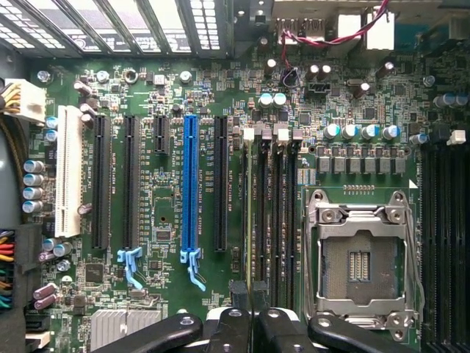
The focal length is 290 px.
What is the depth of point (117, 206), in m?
0.201
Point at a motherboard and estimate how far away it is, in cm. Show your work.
Pixel: (189, 178)
Edges: (26, 202), (421, 198)
Apparent size = sqrt((421 - 26)^2 + (202 - 198)^2) = 395 px
Real size ≈ 27.2 cm
Distance from the camera = focal length * real size / apparent size = 290 * 27.2 / 395 = 20.0 cm
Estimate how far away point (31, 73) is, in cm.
20.4
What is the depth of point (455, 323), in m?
0.196
